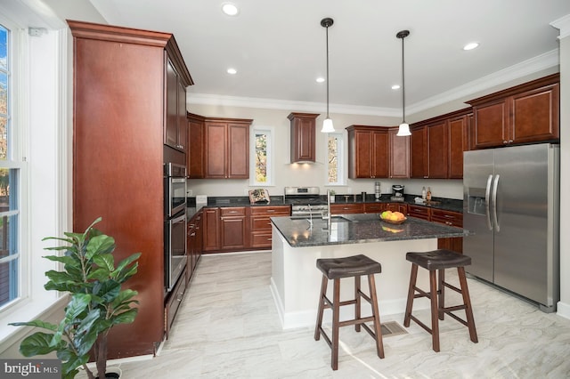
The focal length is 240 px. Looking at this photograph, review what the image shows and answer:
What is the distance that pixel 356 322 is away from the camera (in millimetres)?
1812

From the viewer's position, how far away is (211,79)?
389 centimetres

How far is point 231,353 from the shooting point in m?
1.92

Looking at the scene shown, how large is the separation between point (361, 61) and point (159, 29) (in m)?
2.50

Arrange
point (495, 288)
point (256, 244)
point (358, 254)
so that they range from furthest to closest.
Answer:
point (256, 244) > point (495, 288) > point (358, 254)

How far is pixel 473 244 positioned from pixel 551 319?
1.03 m

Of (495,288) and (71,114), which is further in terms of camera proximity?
(495,288)

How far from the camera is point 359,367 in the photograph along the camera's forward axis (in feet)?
5.76

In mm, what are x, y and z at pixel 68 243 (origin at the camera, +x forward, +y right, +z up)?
(1664, -1499, -372)

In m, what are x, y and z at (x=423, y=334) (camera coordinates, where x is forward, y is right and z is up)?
(2.13, 1.22, -1.28)

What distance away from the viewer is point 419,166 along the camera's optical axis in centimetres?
479

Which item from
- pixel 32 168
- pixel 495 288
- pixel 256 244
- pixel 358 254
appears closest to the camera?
pixel 32 168

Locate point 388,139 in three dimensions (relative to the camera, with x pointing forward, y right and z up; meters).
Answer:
(5.21, 2.24, 1.09)

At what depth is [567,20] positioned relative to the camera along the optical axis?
7.70 feet

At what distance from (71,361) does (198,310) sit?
1.43 metres

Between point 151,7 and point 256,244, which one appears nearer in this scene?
point 151,7

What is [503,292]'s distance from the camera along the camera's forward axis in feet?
9.57

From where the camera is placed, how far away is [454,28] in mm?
2562

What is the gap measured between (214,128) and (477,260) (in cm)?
458

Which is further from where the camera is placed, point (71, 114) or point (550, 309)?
point (550, 309)

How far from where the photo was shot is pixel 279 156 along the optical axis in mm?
5031

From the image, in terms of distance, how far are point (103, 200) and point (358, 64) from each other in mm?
3401

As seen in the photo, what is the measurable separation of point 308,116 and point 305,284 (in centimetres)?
340
